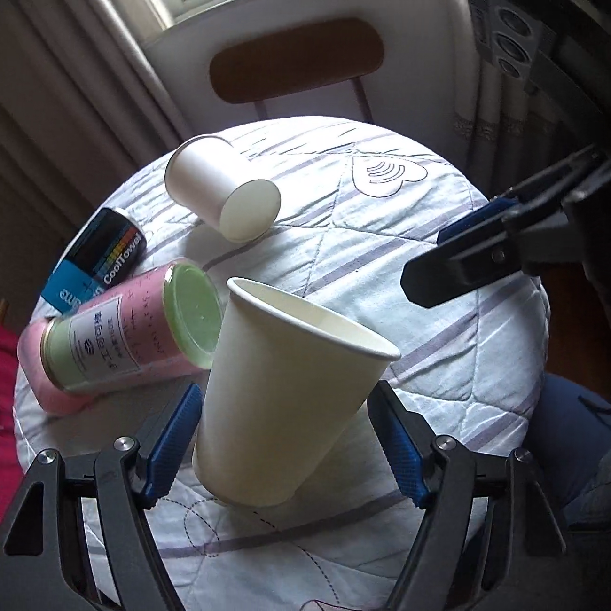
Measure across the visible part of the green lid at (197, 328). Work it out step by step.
Physical span ≈ 6.0 cm
Endpoints: (181, 263), (207, 368)
Apparent span = sqrt((207 - 181)^2 + (368 - 263)^2) = 108 px
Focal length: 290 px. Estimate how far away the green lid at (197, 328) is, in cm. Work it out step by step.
Distance from the camera = focal length * physical span / apparent span = 290 * 6.0 / 108 = 16.1 cm
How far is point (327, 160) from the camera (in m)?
0.24
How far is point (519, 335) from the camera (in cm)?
12.3
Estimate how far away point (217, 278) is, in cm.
20.4
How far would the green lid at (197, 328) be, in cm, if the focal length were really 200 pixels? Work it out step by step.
Distance from the camera = focal length * physical span / apparent span = 200 * 6.0 / 108 = 11.1 cm
